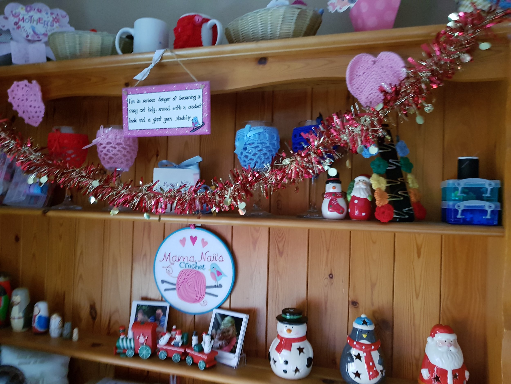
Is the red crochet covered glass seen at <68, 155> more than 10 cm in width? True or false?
false
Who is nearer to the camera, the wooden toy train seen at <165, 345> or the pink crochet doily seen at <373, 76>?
Looks like the pink crochet doily.
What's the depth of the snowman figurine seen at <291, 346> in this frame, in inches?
The camera is 38.5 in from the snowman figurine seen at <291, 346>.
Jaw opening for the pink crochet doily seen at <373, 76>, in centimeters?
Roughly 10.9 cm.
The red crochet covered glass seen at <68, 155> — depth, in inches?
That's 42.3 in.
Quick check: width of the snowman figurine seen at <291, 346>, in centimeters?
8.4 cm or so.
